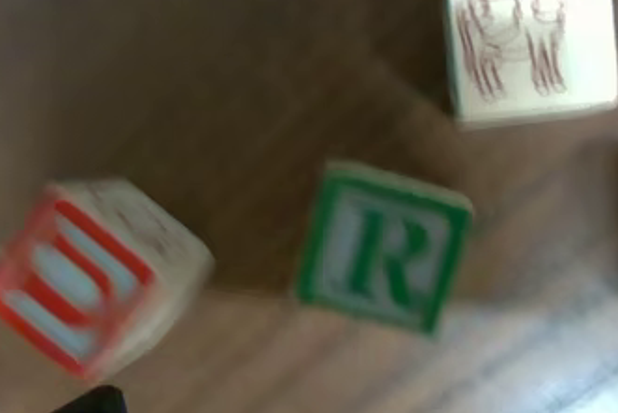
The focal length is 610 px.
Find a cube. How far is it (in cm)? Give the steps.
Pixel: (94, 281)
Opposite edges: (39, 349), (152, 203)
Apparent size = √((152 − 39)² + (349 − 203)²) = 185 px
Real size ≈ 4.0 cm
Depth = focal length × real size ÷ apparent size = 610 × 4.0 ÷ 185 = 13.2 cm
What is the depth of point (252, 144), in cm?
14.9
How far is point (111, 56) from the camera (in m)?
0.15
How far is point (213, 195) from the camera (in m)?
0.15
